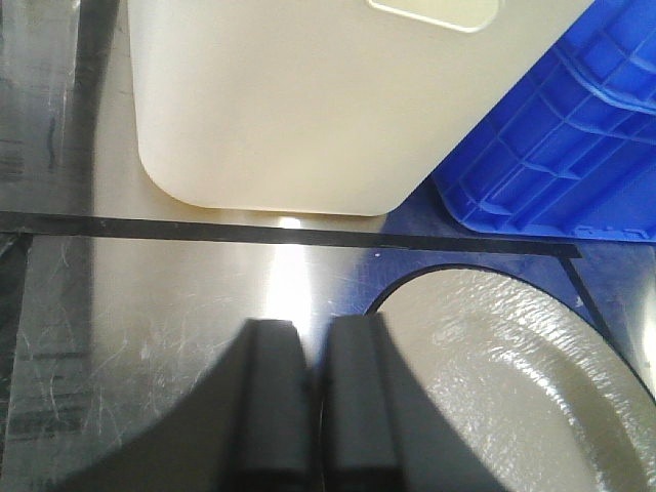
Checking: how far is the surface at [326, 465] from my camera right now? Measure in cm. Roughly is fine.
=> 8 centimeters.
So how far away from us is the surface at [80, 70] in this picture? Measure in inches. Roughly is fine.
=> 16 inches.
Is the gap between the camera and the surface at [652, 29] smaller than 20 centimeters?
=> No.
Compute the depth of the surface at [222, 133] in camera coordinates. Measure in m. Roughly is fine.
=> 0.28 meters.
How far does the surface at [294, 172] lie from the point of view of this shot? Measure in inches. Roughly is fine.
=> 13 inches.
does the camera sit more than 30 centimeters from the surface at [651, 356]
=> Yes.
